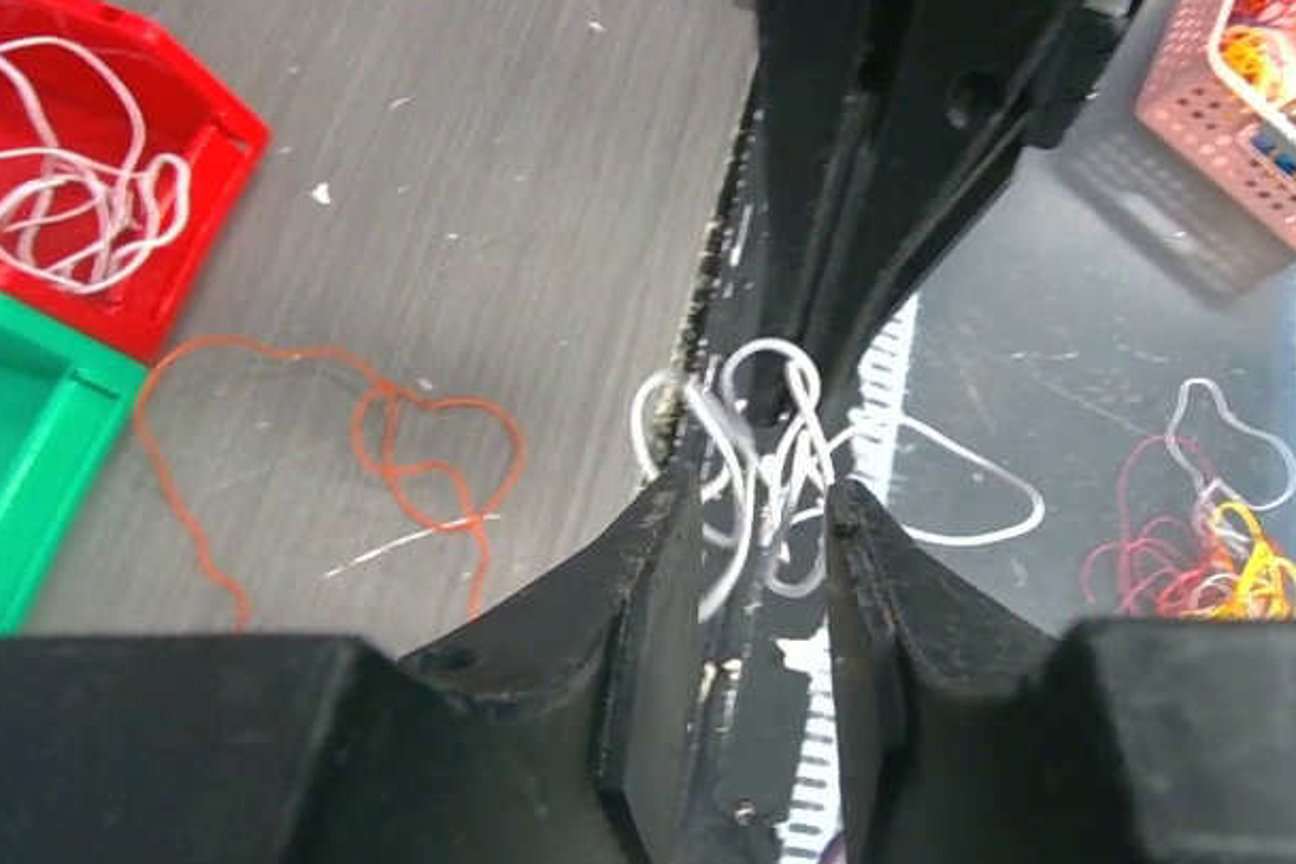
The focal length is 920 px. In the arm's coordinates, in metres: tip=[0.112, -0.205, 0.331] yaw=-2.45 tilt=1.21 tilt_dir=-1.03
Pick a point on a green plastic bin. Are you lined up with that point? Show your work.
Green plastic bin: pixel (5, 390)
Going straight down, the gripper lands at: (509, 605)
Offset right in the picture: about -0.210 m
Offset up in the picture: about 0.079 m
Picture right, in the arm's axes = (cos(yaw), sin(yaw)) = (cos(-2.45), sin(-2.45)) = (-0.770, -0.638)
Picture up, in the arm's axes = (-sin(yaw), cos(yaw)) = (0.638, -0.770)
Move = offset right * picture right + offset up * picture up = -0.210 * (-0.770, -0.638) + 0.079 * (0.638, -0.770) = (0.212, 0.073) m
Goal = tip + move = (0.112, -0.205) + (0.212, 0.073) = (0.324, -0.132) m
Distance to move = sqrt(0.212^2 + 0.073^2) = 0.224 m
Lined up (within 0.02 m)? 0.224 >= 0.02, so no
